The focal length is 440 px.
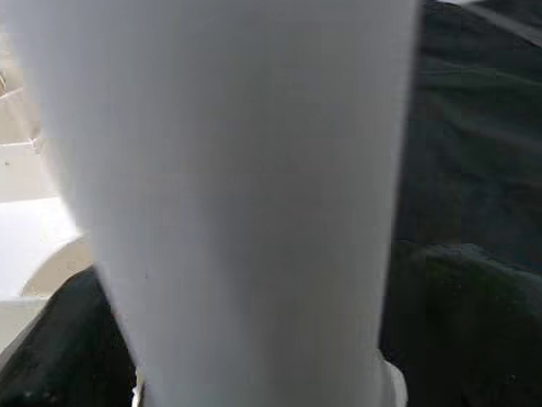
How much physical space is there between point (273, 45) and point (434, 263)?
5.8 cm

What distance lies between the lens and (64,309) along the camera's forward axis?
0.066 meters

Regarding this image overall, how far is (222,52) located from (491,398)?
6.6cm

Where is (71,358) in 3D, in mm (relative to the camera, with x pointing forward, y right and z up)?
(60, -28, -22)

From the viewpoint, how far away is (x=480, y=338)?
7.3cm

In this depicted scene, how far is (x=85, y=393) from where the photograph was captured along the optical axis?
0.061 meters

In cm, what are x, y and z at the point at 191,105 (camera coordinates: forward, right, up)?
(4.3, -0.8, 1.0)

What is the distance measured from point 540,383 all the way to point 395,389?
0.023m

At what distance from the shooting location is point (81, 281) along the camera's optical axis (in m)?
0.072

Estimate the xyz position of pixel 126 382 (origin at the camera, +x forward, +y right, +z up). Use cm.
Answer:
(7.0, -2.4, -2.9)

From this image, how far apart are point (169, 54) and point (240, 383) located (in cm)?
3.9

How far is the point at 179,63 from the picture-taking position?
4.2cm

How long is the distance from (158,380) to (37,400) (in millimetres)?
16

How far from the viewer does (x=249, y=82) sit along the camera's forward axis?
4.2cm

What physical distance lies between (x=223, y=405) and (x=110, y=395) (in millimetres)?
21

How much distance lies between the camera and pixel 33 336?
0.063 metres

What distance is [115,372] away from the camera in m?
0.068

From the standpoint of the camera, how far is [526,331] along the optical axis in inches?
2.57
